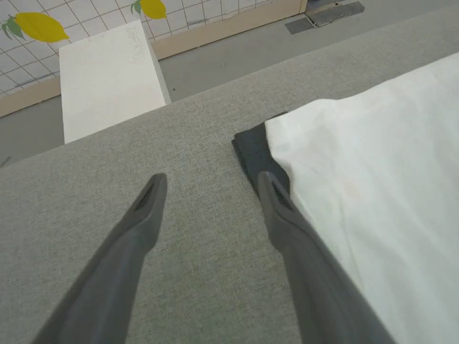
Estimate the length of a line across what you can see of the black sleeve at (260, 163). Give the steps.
Real span ≈ 2.2 cm
Edge pixels: (244, 171), (273, 158)
Span in the image = √((273 − 244)² + (171 − 158)²) = 32 px
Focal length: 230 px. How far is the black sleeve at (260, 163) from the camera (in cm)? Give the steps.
Distance = focal length × real span ÷ span in the image = 230 × 2.2 ÷ 32 = 15.8 cm
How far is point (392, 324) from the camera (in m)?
0.115
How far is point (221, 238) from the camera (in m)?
0.149
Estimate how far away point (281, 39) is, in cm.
69.5
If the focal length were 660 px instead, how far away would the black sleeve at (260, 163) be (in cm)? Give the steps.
Distance = focal length × real span ÷ span in the image = 660 × 2.2 ÷ 32 = 45.4 cm
